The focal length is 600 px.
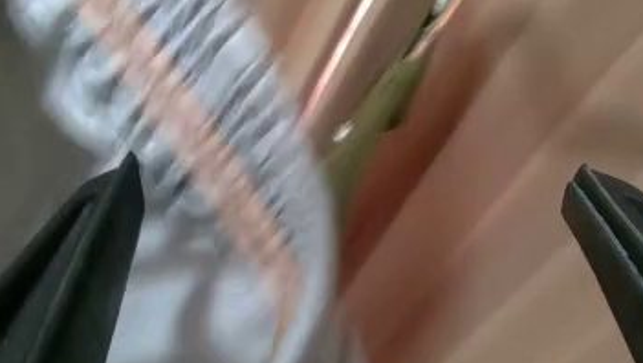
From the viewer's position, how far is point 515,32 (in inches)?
23.91

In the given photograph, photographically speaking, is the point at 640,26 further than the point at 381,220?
No

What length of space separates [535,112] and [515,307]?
246mm

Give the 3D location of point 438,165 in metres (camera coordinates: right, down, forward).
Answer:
(0.136, -0.018, 0.718)

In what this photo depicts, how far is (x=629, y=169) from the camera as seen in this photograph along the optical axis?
0.596 meters

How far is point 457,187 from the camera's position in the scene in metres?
0.716

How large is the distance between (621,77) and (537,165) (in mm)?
123

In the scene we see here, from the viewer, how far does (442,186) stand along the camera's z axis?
728mm

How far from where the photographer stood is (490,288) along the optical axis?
0.744 meters

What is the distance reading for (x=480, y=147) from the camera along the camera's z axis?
2.226 ft

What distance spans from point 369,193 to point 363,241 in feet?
0.248

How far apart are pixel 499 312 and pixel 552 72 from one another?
305 millimetres

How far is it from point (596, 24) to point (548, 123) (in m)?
0.106

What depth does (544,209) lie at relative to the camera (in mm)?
663

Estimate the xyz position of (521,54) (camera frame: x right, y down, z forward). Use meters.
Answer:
(0.197, -0.126, 0.612)

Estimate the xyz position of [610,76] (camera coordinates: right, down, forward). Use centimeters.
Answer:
(26.8, -9.8, 57.3)

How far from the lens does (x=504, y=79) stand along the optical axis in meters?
0.633

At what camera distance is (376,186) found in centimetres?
78.6

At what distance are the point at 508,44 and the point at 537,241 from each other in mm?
221
